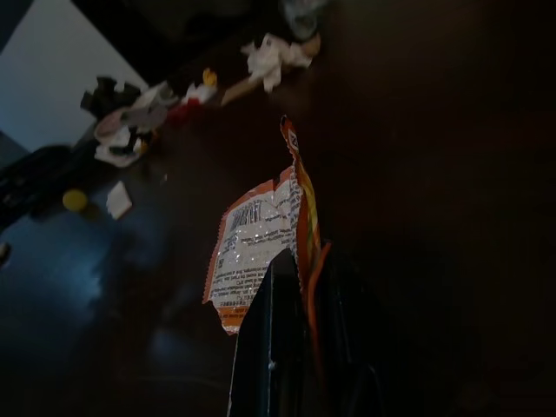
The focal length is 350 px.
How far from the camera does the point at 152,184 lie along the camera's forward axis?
1.404 feet

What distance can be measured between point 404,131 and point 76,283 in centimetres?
34.8

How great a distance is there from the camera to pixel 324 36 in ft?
1.41

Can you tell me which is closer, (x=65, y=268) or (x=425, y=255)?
(x=425, y=255)

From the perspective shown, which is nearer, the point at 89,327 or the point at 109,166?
the point at 89,327

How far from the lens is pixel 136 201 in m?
0.42

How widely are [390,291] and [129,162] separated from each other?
0.47 metres

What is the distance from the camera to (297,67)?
41.1cm

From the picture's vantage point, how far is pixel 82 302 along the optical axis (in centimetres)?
32.9

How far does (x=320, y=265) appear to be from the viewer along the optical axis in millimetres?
94

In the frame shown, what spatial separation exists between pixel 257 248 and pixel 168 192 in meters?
0.28

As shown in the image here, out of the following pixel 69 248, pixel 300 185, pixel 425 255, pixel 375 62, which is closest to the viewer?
pixel 300 185

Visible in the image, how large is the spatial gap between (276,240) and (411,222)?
90mm

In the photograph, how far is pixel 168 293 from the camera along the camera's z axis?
0.27 m

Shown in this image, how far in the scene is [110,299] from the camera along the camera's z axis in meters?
0.31

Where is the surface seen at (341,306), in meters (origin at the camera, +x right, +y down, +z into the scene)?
(0.013, 0.022, 0.076)

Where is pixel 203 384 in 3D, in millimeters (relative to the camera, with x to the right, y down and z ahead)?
(-42, 98, 192)

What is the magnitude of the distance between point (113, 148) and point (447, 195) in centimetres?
48.3

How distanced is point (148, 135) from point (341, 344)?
0.53 meters

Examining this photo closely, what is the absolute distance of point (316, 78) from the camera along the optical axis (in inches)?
14.29

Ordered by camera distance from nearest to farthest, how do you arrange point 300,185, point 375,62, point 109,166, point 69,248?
point 300,185, point 375,62, point 69,248, point 109,166

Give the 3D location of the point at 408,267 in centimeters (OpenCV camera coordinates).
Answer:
(6.2, 3.0, 17.0)
